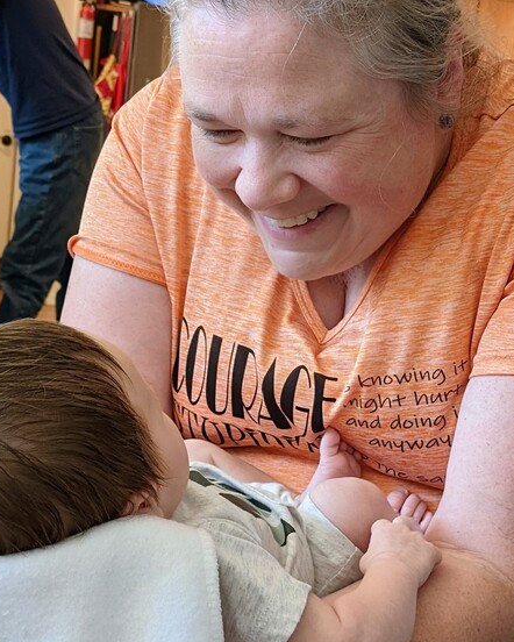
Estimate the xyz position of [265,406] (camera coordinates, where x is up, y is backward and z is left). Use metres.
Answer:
(-0.08, -1.10, -0.01)

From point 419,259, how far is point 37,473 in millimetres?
432

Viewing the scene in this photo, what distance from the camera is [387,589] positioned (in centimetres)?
84

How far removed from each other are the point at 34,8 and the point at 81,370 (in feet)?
10.0

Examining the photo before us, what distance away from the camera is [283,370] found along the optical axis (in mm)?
1086

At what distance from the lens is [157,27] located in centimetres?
648

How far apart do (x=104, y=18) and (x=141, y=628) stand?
653 cm

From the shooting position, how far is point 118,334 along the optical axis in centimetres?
116

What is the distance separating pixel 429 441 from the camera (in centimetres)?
104

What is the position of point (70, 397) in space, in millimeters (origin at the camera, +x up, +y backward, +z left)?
(-55, -808, 136)

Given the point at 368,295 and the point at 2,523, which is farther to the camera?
the point at 368,295

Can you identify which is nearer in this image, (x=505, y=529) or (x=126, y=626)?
(x=126, y=626)

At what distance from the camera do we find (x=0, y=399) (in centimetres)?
79

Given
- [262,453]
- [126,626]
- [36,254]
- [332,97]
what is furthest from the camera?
[36,254]

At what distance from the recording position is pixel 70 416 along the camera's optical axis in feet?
2.62

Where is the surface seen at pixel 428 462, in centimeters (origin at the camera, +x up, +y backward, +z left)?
(-13, -105, -16)

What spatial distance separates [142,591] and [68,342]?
0.21 meters

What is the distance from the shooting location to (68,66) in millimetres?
3684

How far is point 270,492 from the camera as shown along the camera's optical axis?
1.06 metres

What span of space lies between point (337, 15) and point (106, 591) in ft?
1.57

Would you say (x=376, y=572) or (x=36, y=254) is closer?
(x=376, y=572)

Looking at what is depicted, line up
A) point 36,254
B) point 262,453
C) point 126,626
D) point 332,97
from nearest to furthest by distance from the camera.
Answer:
point 126,626 < point 332,97 < point 262,453 < point 36,254

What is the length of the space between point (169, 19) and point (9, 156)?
6.82m
